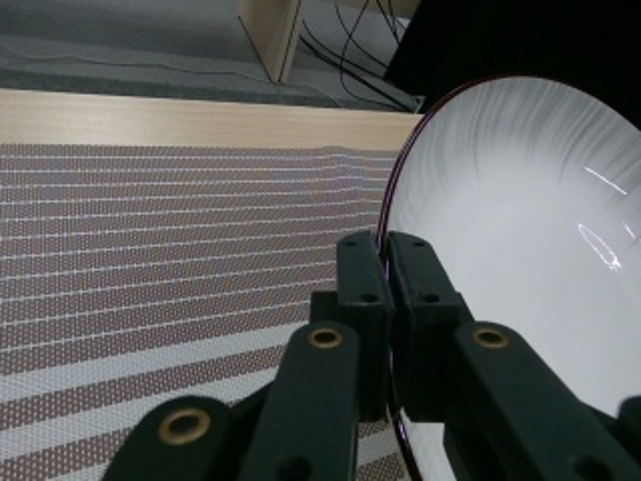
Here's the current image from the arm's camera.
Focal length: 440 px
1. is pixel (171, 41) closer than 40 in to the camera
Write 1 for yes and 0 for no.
0
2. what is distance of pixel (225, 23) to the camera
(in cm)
184.2 cm
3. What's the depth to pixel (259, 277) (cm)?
26.0 cm
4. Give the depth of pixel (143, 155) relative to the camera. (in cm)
29.9 cm
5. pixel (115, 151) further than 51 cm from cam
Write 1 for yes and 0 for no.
0
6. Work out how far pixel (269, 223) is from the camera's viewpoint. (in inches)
11.5 in
